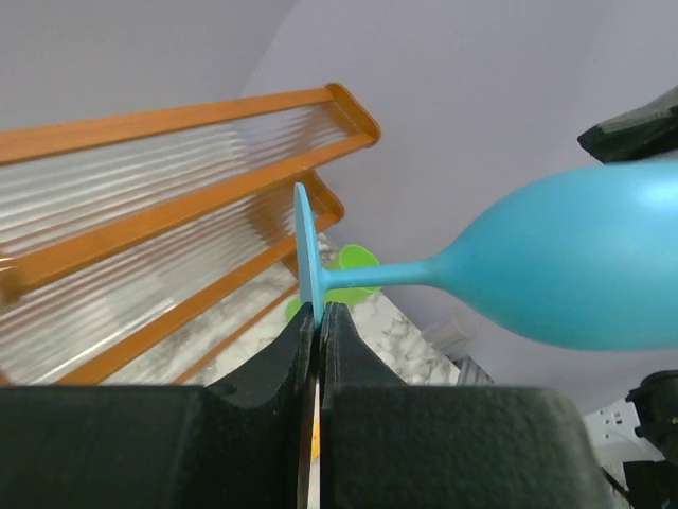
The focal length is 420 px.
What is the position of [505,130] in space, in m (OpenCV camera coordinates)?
(0.271, -0.215, 0.688)

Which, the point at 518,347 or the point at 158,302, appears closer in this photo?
the point at 158,302

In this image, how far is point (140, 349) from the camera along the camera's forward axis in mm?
372

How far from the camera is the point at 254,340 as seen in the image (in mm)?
638

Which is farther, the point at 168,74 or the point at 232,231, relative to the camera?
the point at 232,231

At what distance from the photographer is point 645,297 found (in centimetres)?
13.5

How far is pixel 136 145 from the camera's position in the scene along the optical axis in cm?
33.9

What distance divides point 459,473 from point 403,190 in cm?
80.7

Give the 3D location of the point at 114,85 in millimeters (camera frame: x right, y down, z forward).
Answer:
(-302, -231, 545)

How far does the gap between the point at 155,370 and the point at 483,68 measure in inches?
25.92

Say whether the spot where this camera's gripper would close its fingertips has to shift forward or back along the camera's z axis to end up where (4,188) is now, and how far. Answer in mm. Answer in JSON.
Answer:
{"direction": "forward", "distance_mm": 113}

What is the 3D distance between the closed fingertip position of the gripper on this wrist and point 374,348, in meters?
0.659

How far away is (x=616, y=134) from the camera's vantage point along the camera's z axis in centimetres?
23.4

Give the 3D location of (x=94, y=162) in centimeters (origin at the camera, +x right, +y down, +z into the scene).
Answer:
(-18.6, -7.3, 30.9)

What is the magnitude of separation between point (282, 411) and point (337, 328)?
2.26 inches

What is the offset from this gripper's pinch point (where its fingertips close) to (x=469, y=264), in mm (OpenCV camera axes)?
(56, -17, 11)

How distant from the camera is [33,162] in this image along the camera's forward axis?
0.904 feet

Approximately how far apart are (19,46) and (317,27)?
47.9cm

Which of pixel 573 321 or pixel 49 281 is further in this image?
pixel 49 281

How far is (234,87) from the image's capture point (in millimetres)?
815

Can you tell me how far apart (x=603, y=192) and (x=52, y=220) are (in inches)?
11.93

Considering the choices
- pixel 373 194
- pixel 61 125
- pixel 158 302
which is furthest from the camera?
pixel 373 194

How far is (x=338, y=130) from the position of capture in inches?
23.18

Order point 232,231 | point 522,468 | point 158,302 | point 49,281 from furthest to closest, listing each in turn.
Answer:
point 232,231
point 158,302
point 49,281
point 522,468

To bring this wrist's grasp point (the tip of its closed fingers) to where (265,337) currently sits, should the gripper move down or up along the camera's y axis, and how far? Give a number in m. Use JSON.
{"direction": "down", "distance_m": 0.104}

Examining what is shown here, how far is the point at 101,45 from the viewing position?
0.475 metres

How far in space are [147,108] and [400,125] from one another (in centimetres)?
42.7
